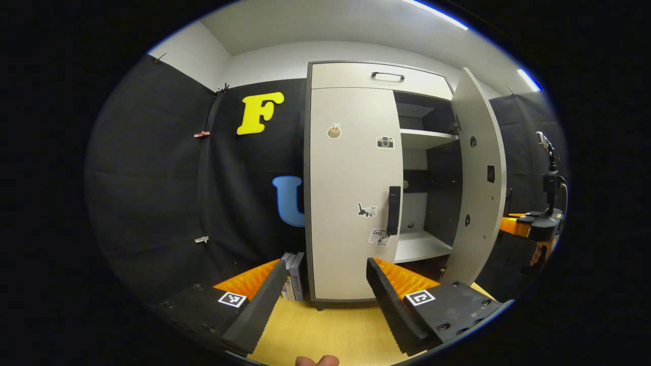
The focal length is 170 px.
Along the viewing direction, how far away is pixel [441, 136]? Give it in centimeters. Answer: about 41.9 cm
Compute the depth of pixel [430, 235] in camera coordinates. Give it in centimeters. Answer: about 60.4 cm
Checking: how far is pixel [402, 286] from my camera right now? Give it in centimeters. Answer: about 8.2 cm
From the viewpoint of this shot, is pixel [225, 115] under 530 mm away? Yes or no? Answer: no
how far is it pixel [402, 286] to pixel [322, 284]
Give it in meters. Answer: about 0.488 m
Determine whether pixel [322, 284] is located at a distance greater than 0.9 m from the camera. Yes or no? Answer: no
